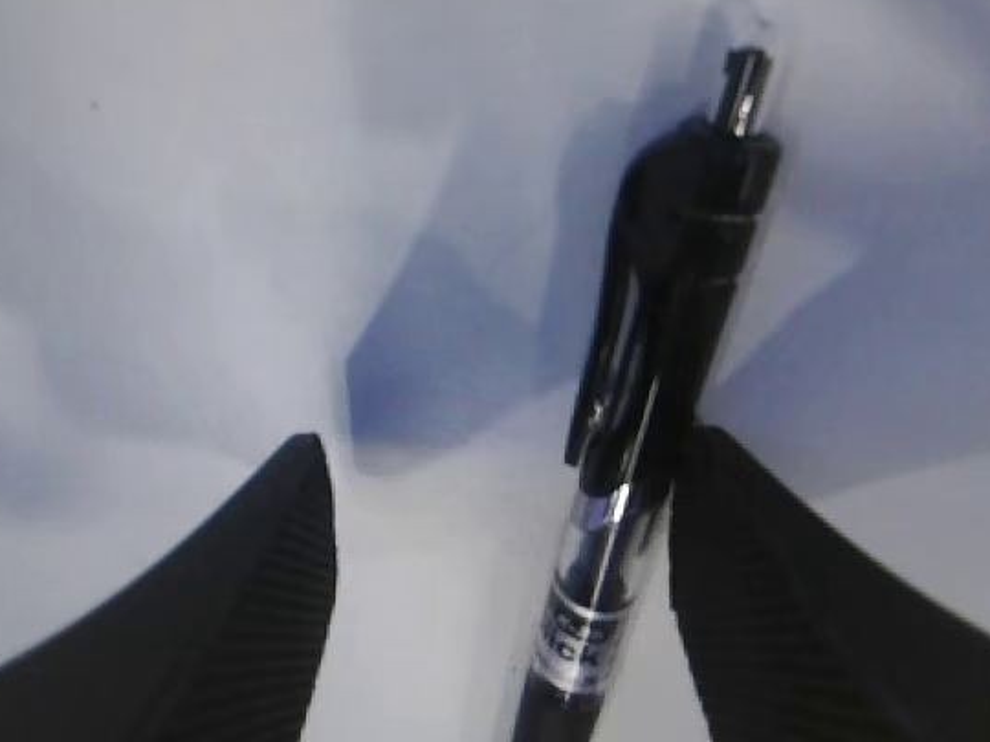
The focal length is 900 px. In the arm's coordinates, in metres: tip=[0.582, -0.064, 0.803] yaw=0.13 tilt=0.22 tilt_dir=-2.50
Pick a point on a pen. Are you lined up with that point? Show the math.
Pen: pixel (666, 356)
Going straight down, the gripper lands at: (500, 431)
Error right in the picture: about 0.021 m
Error up in the picture: about 0.020 m
Picture right, in the arm's axes = (cos(yaw), sin(yaw)) = (cos(0.13), sin(0.13)) = (0.992, 0.130)
Picture up, in the arm's axes = (-sin(yaw), cos(yaw)) = (-0.130, 0.992)
Move = error right * picture right + error up * picture up = 0.021 * (0.992, 0.130) + 0.020 * (-0.130, 0.992) = (0.018, 0.023) m
Goal = tip + move = (0.582, -0.064) + (0.018, 0.023) = (0.600, -0.041) m
Distance to move = sqrt(0.018^2 + 0.023^2) = 0.029 m
Lined up (within 0.02 m)? 0.029 >= 0.02, so no
